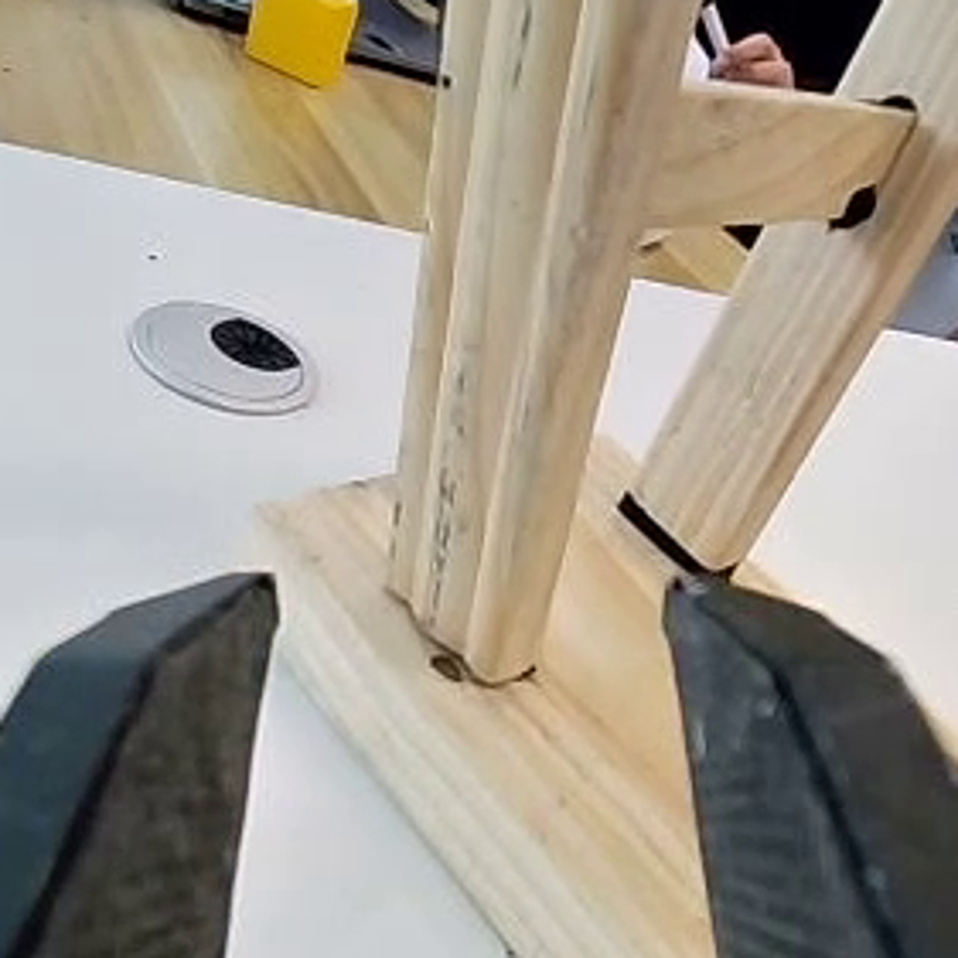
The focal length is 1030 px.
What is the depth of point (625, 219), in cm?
16.5
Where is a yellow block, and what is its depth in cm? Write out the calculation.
Pixel: (301, 18)
Endpoints: (253, 5), (346, 47)
Apparent span = √((346 - 253)² + (47 - 5)²) = 102 px
True span ≈ 6.2 cm
Depth = focal length · true span / apparent span = 1030 · 6.2 / 102 = 62.6 cm
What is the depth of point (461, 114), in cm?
16.8
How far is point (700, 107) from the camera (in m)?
0.181
